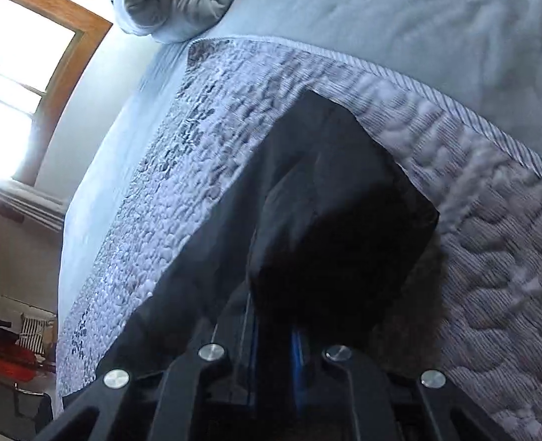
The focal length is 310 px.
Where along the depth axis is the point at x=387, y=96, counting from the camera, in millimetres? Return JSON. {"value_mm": 198}
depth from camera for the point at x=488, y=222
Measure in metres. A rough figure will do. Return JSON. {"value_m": 0.13}
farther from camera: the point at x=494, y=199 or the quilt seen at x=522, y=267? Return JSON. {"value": "point at x=494, y=199"}
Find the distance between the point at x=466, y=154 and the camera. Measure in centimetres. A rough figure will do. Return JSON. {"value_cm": 15}
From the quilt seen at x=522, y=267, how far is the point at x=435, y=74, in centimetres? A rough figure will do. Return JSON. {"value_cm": 14}
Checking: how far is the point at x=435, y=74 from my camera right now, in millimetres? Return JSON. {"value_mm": 176}
